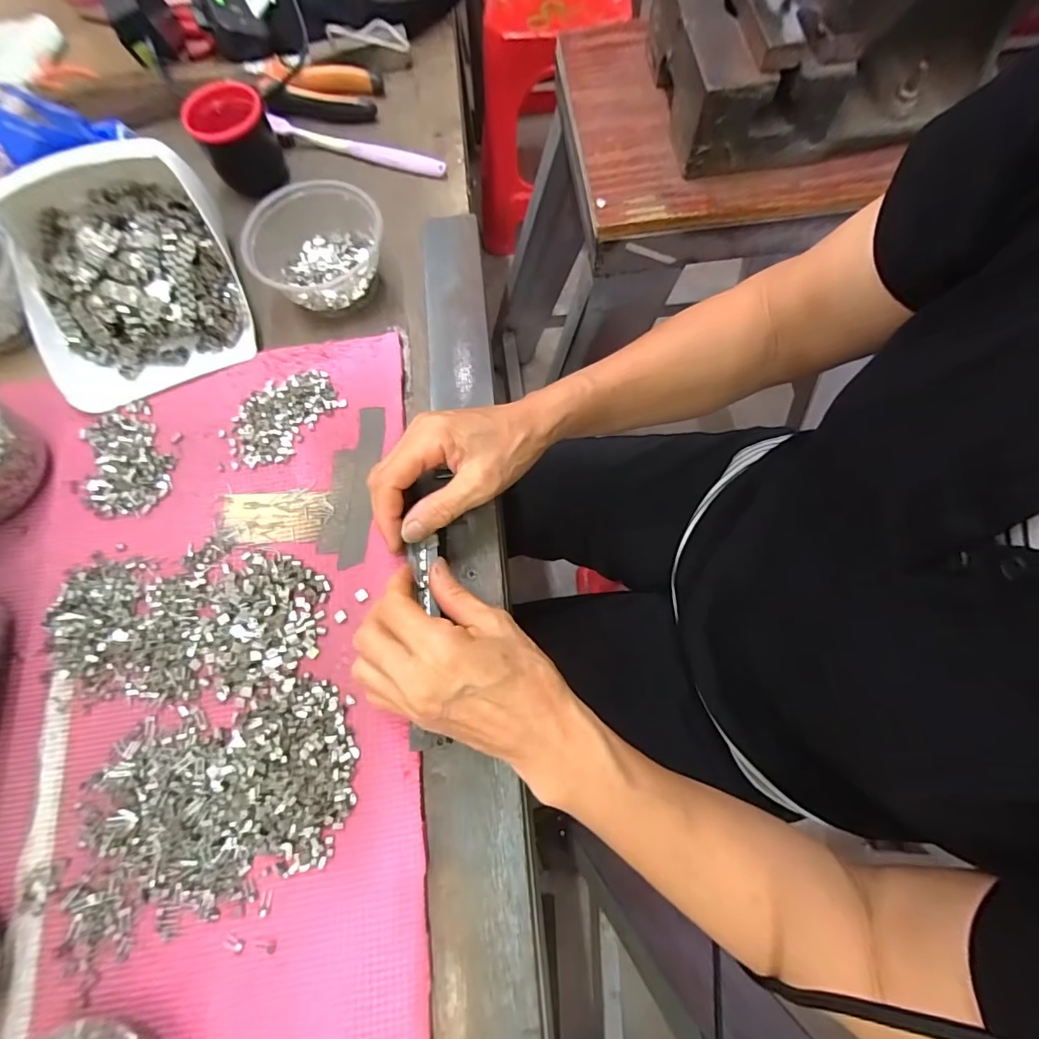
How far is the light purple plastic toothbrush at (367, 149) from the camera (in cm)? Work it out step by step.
Edges: (270, 125), (447, 173)
Actual span parallel to the image plane ≈ 17.2 cm
Span in the image = √((447 − 270)² + (173 − 125)²) = 183 px
Focal length ≈ 490 px
Depth = focal length × actual span / span in the image = 490 × 17.2 / 183 = 46.1 cm
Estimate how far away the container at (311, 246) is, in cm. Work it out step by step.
Edges: (239, 246), (381, 246)
Actual span parallel to the image plane ≈ 11.6 cm
Span in the image = 381 − 239 = 142 px
Depth = focal length × actual span / span in the image = 490 × 11.6 / 142 = 40.0 cm
